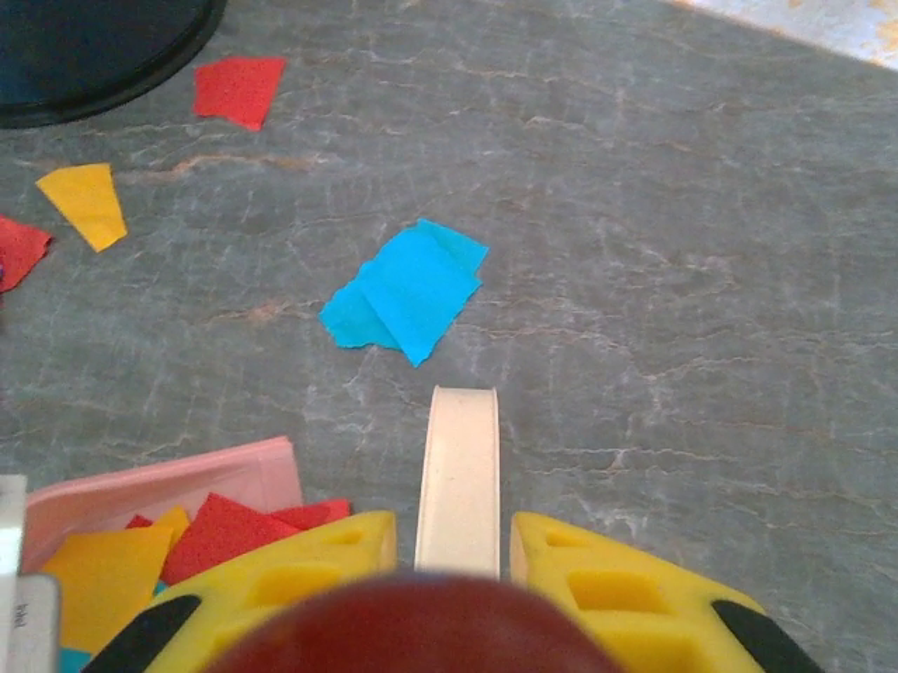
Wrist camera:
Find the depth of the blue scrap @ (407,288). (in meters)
About 0.297 meters from the camera.
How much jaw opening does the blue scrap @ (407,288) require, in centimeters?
My estimate is 5.9 centimeters.
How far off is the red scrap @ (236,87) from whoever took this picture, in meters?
The camera is 0.352 meters from the red scrap @ (236,87).
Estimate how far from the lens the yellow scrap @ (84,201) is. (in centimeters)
31.2 centimeters, roughly.
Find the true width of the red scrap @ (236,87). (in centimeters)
About 5.2 centimeters.
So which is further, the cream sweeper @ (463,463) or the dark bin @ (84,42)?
My answer is the dark bin.
